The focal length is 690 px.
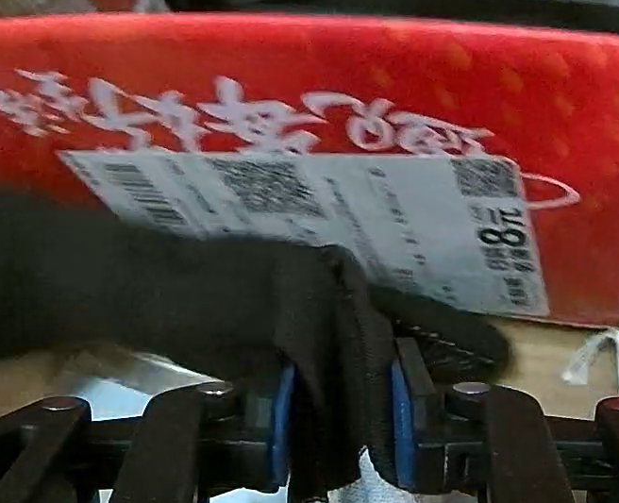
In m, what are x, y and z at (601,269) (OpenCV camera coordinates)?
(0.071, 0.005, 0.162)

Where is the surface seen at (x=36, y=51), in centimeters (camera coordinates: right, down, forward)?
(-6.4, -4.5, 15.1)

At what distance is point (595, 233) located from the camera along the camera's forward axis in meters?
0.149

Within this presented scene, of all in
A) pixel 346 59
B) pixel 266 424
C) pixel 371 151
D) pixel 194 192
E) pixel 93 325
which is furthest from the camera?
pixel 93 325

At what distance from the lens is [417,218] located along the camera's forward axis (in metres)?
0.166

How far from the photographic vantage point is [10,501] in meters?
0.067

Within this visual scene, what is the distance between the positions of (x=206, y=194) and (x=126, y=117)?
0.108ft

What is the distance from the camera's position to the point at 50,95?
167mm

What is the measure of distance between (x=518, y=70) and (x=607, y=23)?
0.898 metres

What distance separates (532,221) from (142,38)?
93 millimetres

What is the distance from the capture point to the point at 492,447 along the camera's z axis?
82 mm

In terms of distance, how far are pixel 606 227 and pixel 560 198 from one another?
15mm

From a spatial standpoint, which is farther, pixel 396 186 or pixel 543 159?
pixel 396 186

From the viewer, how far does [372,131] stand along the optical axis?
0.142 metres

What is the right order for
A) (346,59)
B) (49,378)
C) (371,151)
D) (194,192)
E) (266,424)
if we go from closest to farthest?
(266,424)
(346,59)
(371,151)
(194,192)
(49,378)

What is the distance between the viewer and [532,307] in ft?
0.628

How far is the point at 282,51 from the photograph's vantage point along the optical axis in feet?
0.421

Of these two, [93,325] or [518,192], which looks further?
[93,325]

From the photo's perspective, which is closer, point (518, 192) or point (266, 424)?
point (266, 424)

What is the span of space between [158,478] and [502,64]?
85 mm

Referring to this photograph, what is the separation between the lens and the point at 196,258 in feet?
0.665

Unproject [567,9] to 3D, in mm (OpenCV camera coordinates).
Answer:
(354, -328, 885)

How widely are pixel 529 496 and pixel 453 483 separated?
27 mm
